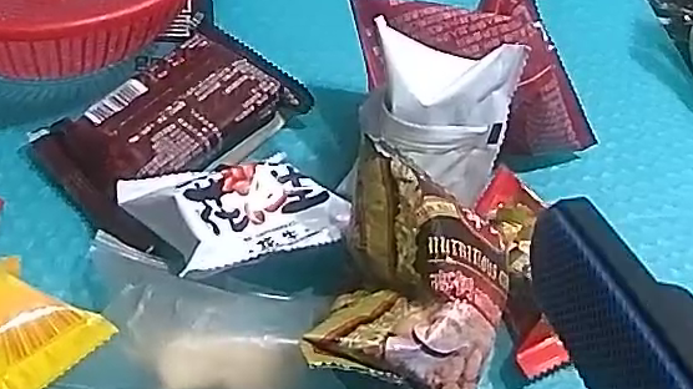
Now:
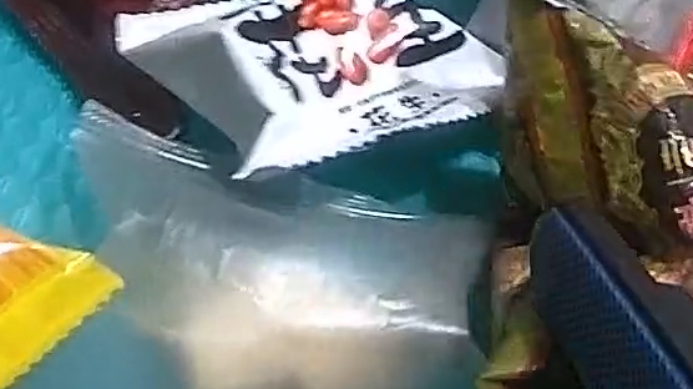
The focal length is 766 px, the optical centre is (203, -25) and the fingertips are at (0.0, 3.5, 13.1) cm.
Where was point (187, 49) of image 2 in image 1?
[156, 204]
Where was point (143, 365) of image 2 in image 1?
[134, 373]
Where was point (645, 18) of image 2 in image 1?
[451, 180]
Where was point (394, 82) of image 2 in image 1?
[280, 223]
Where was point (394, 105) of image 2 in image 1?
[278, 236]
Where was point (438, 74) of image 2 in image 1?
[308, 218]
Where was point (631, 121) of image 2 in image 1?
[415, 224]
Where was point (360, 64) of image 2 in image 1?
[259, 212]
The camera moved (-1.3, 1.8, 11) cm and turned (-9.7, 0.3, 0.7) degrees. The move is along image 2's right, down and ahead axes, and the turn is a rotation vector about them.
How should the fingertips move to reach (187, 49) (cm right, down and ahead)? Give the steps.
Match in image 1: (156, 204)
Lens distortion: small
With the camera's turn undone = (156, 204) rotated by (9.7, -0.3, -0.7) degrees = (156, 69)
Parallax in x = 156 - 187 = -31 px
Pixels from centre = 156 - 203 = -47 px
Depth = (focal length * move right - pixels from centre * move ahead) / parallax = (766 * (-1.3) - (-47) * 11) / (-31) = (-995.8 - (-517)) / (-31) = -478.8 / (-31) = 15.4 cm
Right of the camera = (x - centre x) * depth / focal length = (187 - 203) * 15.4 / 766 = -0.3 cm
Down from the camera = (y - centre y) * depth / focal length = (49 - (-25)) * 15.4 / 766 = 1.5 cm
Offset = (right, down, depth) - fingertips = (-0.3, 1.5, 15.4) - (0.0, 3.5, 13.1) = (-0.3, -2.0, 2.3) cm
Would closing now pinch that exact spot? no
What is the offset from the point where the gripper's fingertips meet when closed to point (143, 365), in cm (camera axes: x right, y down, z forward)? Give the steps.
Match in image 1: (134, 373)
Lens distortion: too large to triangulate
Depth by eye ~ 13.0 cm
Right of the camera ~ -1.1 cm
Down from the camera ~ 7.3 cm
Offset = (right, down, depth) - fingertips = (-1.1, 7.3, 13.0) - (0.0, 3.5, 13.1) = (-1.1, 3.8, -0.1) cm
Would closing now pinch that exact spot? no
